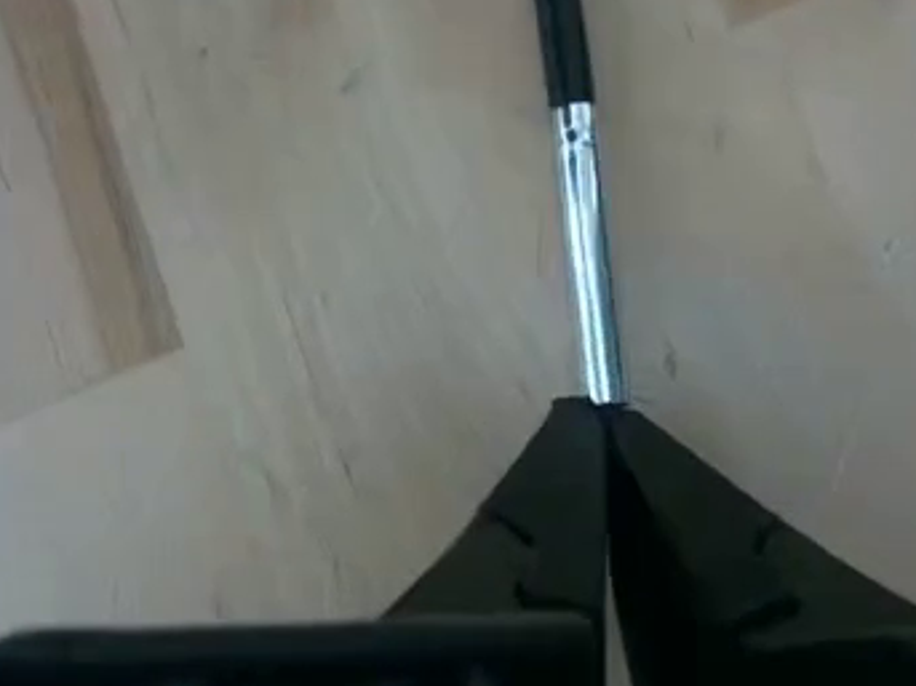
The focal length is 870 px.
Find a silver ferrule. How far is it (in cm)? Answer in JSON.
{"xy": [575, 129], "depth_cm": 9.7}
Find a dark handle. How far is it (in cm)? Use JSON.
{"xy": [554, 4], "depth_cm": 9.8}
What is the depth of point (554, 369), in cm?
9.3
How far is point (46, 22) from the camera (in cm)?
10.2
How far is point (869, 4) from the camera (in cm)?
9.9
